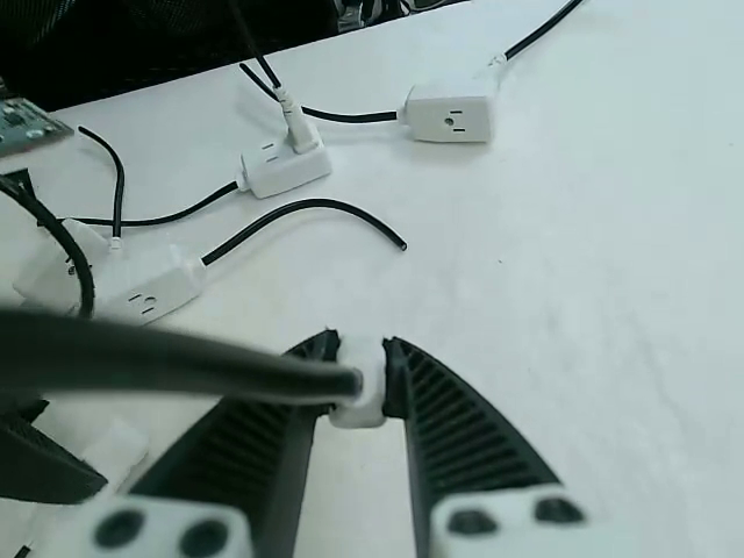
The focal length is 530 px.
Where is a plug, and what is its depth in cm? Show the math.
Pixel: (450, 111)
Opposite edges: (402, 110), (493, 110)
Apparent span = 493 − 402 = 91 px
Physical span ≈ 4.6 cm
Distance = focal length × physical span / apparent span = 530 × 4.6 / 91 = 26.8 cm
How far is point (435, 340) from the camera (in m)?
0.232
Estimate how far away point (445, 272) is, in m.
0.248
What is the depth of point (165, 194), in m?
0.320
